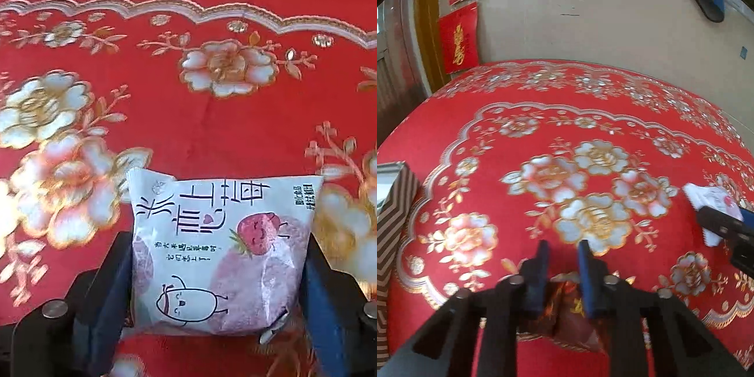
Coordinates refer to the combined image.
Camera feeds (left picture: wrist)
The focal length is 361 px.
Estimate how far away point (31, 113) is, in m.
0.18
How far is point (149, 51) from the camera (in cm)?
19.8
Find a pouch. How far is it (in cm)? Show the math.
Position in the image: (221, 256)
Opposite edges: (133, 251), (305, 258)
Size in pixels = sqrt((305 - 133)^2 + (258 - 251)^2) = 172 px
Real size: about 5.1 cm
Distance = focal length * real size / size in pixels = 361 * 5.1 / 172 = 10.7 cm
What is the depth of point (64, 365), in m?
0.06
